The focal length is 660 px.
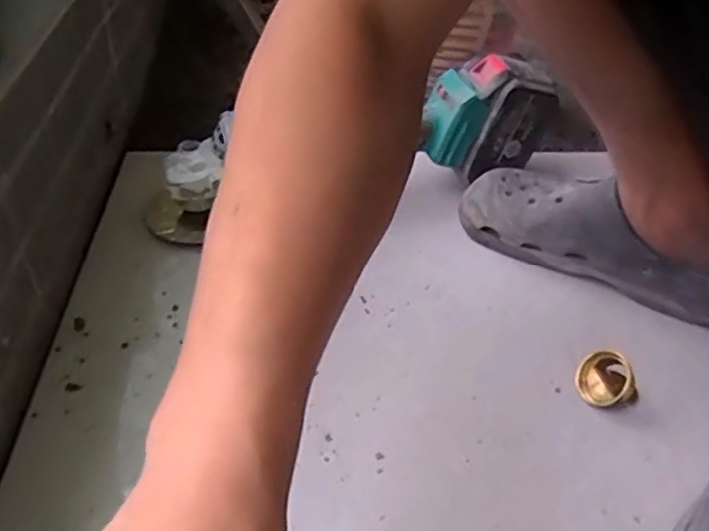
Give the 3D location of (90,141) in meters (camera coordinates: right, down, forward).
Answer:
(-0.248, -0.117, 0.618)

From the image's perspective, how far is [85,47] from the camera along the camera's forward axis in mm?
590

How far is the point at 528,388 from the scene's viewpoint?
1.629ft

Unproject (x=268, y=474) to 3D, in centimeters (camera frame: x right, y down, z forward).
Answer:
(-2.8, 6.8, 21.4)

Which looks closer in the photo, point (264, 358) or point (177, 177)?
point (264, 358)

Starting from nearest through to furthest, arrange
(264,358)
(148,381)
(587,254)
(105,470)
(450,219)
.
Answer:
(264,358) → (105,470) → (148,381) → (587,254) → (450,219)

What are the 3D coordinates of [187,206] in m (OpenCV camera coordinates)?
(-0.152, -0.054, 0.599)

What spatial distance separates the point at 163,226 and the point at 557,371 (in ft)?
1.246

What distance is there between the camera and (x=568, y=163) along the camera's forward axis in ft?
2.434

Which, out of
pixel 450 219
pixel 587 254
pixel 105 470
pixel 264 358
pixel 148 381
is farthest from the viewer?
pixel 450 219

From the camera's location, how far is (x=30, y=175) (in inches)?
18.86

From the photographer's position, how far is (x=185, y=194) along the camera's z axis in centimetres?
58.6

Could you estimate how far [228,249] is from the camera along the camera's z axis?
25.9cm

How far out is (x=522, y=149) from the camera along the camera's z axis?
65.0cm

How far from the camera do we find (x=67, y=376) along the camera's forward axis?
0.487 metres

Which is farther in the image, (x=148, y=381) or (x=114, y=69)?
(x=114, y=69)

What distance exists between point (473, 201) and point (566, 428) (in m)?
0.226

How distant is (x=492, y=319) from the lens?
1.791ft

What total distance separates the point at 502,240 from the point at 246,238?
0.386 metres

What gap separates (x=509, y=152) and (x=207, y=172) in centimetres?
29.2

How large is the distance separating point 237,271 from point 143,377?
272 mm

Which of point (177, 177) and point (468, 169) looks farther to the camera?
point (468, 169)

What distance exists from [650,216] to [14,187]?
0.466 meters
